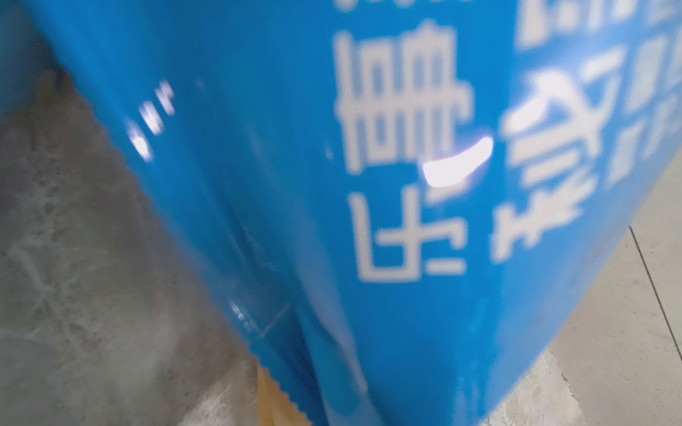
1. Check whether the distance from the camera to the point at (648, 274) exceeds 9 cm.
yes
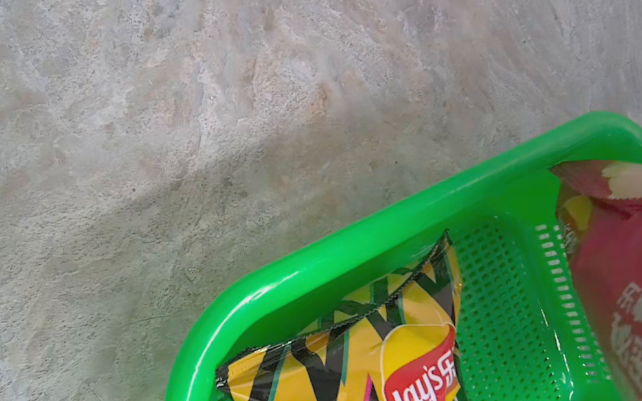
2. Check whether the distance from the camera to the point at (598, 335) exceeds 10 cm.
yes
